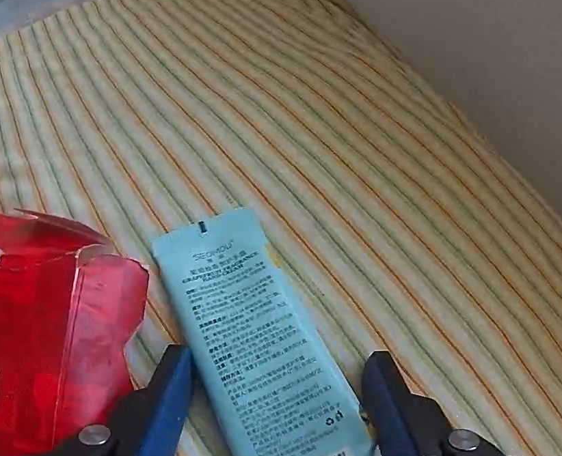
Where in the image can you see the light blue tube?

264,374

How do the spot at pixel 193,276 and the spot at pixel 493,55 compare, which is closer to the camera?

The spot at pixel 193,276.

